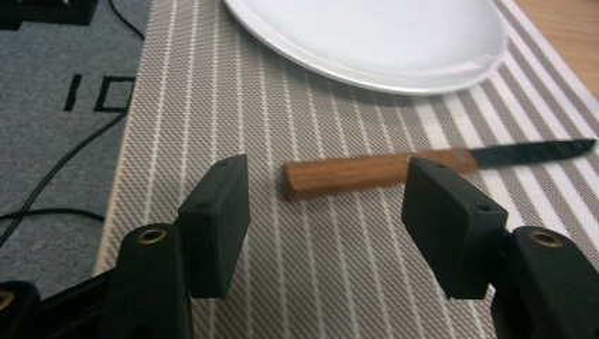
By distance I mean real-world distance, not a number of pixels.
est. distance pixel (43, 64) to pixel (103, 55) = 0.17 m
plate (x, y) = (368, 43)
